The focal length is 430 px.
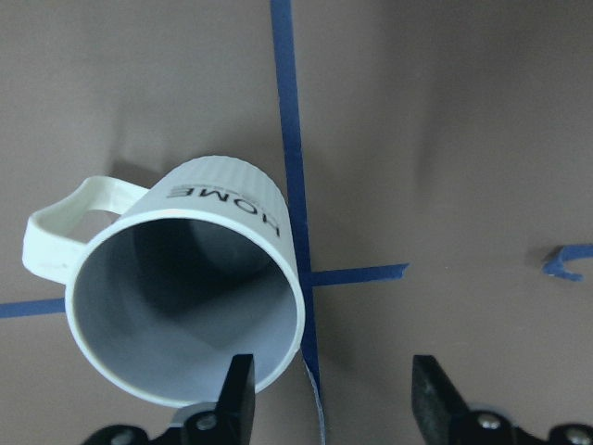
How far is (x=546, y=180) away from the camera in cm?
24.5

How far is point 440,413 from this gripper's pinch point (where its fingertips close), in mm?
47

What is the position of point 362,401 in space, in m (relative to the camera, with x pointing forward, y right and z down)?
(0.297, 0.044, 0.123)

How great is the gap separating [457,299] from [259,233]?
175 mm

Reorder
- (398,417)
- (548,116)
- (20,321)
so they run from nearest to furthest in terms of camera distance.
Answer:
(548,116) < (20,321) < (398,417)

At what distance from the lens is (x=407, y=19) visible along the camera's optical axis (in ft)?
0.689

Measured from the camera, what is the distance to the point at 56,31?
20.4cm

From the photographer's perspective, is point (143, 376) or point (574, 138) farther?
point (574, 138)

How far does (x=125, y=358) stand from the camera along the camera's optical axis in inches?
6.63

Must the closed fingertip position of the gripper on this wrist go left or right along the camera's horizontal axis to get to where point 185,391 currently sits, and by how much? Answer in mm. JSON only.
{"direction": "left", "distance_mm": 57}

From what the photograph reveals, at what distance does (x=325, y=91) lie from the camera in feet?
0.724

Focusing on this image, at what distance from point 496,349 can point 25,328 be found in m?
0.301

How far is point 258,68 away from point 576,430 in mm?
191

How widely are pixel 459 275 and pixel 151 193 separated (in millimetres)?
188

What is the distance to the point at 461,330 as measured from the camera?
0.280m

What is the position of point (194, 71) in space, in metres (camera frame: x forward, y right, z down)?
(0.214, -0.052, -0.076)

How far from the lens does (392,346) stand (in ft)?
0.923

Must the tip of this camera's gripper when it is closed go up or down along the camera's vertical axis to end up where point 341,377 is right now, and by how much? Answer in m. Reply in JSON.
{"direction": "down", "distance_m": 0.046}

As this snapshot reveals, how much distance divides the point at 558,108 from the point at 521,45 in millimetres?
41

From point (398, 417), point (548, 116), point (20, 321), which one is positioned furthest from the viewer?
point (398, 417)

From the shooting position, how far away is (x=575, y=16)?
0.701 ft

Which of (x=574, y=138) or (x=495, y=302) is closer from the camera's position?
(x=574, y=138)

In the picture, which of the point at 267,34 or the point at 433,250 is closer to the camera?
the point at 267,34

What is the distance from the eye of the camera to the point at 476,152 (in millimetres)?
237

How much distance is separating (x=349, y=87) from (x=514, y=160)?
0.102m

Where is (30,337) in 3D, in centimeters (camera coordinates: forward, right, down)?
(26.5, -16.6, 7.0)

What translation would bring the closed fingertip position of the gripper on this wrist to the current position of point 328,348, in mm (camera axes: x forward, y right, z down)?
(119, 7, 23)
